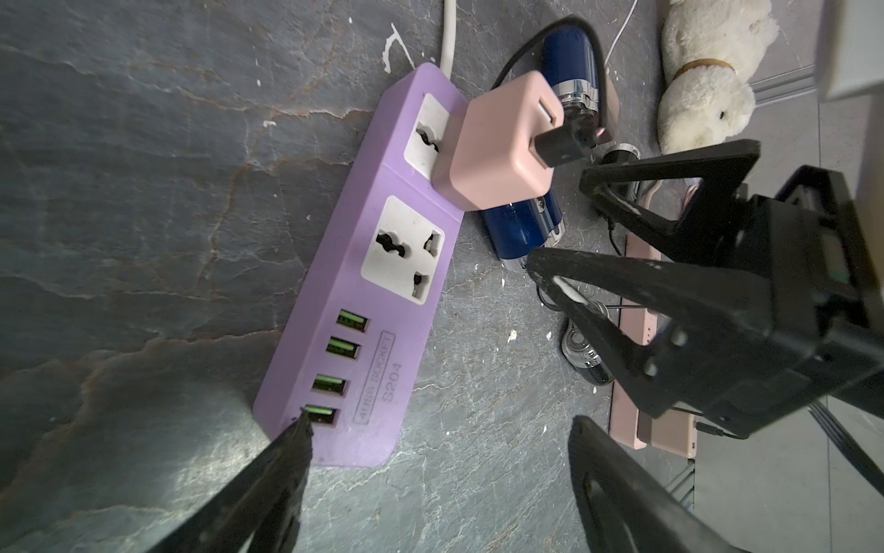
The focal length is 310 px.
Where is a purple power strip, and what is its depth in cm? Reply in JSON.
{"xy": [357, 436], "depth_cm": 11.5}
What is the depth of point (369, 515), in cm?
15.2
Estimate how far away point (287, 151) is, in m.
0.13
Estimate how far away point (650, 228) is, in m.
0.19
